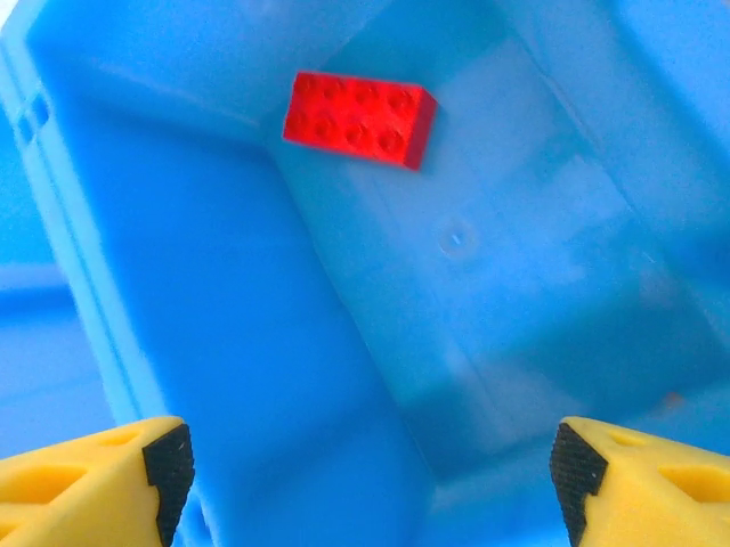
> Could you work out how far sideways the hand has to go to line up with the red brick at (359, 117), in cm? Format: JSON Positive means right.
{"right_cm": -0.5}
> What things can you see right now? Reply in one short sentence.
I can see a red toy brick in a blue plastic bin, and my two yellow gripper fingers with black pads.
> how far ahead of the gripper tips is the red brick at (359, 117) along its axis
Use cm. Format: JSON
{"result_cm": 12.9}
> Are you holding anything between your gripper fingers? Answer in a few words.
No, they're empty.
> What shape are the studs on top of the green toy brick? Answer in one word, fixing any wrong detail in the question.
Red
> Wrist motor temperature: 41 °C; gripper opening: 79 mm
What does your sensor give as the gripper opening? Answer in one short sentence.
My gripper opening reads 79 mm.
